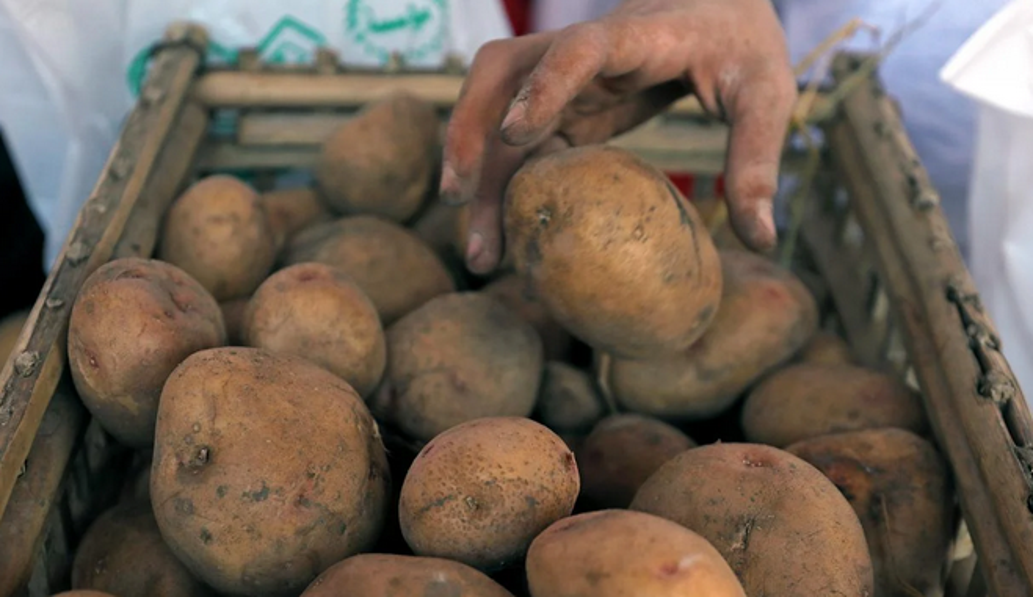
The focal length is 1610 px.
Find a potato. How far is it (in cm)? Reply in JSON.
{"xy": [613, 251], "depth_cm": 67.7}
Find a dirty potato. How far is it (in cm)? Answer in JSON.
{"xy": [137, 340], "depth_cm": 66.1}
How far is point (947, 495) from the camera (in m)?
0.697
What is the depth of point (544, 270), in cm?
68.6
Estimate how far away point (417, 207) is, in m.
0.899
